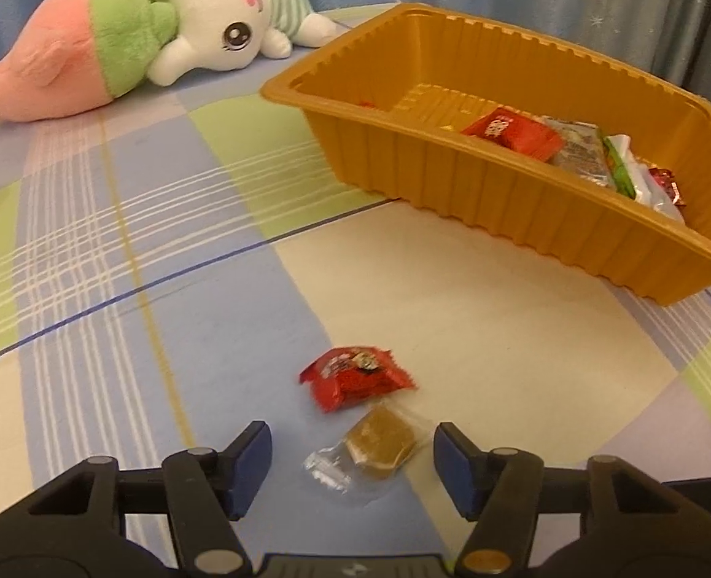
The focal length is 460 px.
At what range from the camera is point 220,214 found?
0.828ft

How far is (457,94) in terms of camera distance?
350 millimetres

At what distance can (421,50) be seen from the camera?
1.117 feet

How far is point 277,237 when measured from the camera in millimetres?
241

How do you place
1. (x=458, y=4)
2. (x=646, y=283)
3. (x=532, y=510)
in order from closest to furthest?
(x=532, y=510)
(x=646, y=283)
(x=458, y=4)

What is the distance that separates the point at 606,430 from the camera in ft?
0.556

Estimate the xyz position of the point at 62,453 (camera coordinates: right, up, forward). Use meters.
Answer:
(-0.125, -0.068, 0.157)

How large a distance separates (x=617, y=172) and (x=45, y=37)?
428 millimetres

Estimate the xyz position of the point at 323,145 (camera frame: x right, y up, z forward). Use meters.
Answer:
(-0.017, 0.078, 0.240)

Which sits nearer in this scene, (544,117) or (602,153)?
(602,153)

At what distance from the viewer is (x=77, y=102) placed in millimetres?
327

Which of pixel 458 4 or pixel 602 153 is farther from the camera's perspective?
pixel 458 4

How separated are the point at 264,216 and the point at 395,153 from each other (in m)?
0.082

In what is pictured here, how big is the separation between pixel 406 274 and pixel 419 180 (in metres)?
0.049

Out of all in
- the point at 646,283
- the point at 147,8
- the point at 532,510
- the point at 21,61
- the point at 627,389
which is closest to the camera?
the point at 532,510

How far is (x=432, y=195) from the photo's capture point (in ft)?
0.782

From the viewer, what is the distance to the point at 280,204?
25.8 cm

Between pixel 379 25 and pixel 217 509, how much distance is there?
0.320m

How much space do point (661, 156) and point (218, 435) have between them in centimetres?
36.6

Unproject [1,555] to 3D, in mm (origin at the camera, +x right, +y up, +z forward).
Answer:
(-56, -40, 46)

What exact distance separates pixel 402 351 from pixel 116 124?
0.309 metres

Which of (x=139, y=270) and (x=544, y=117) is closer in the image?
(x=139, y=270)

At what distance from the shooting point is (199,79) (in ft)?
1.257
